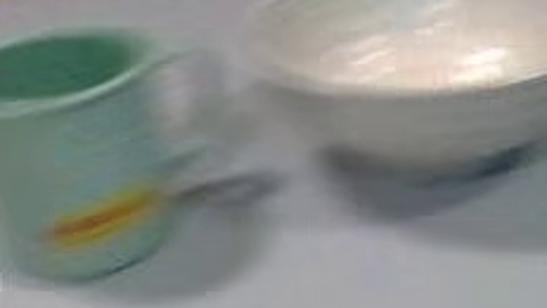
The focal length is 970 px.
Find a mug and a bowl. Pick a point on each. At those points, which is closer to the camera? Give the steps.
Mug: at (69, 148), depth ≈ 33.8 cm
Bowl: at (443, 55), depth ≈ 45.0 cm
Comparison: 33.8 < 45.0
Closer: mug
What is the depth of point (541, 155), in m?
0.406
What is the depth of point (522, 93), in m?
0.339
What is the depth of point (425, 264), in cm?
35.0
